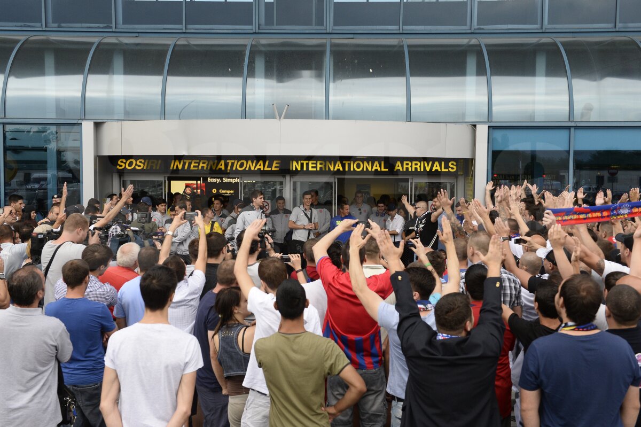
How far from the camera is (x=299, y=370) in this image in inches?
131

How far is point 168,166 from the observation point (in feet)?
40.1

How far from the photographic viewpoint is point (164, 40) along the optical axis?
44.2 feet

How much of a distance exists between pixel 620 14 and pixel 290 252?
1046 cm

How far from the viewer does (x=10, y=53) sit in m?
12.8

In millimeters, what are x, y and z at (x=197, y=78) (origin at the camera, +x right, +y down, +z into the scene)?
(-2659, -2931, 12570)

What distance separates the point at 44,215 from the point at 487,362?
11.6m

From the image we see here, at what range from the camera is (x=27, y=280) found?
376 centimetres

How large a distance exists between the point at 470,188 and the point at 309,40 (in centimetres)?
502

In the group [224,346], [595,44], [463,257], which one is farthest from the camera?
[595,44]

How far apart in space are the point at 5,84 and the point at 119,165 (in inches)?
120

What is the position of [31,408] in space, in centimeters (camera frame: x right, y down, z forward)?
(-183, 124, 368)

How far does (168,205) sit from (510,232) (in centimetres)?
777

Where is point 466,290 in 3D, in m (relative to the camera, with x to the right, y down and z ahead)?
(1.06, 0.56, 4.20)

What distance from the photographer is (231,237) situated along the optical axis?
33.0ft

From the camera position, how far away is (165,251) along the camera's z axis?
17.6 ft

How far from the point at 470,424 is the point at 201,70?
1101 cm

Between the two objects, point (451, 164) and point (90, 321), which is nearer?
point (90, 321)

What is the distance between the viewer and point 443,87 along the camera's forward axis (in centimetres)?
1243

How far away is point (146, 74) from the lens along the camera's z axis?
1259 centimetres

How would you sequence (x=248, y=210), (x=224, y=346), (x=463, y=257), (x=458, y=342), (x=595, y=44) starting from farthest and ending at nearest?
(x=595, y=44) → (x=248, y=210) → (x=463, y=257) → (x=224, y=346) → (x=458, y=342)

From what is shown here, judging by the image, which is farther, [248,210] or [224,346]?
[248,210]

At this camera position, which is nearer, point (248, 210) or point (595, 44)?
point (248, 210)
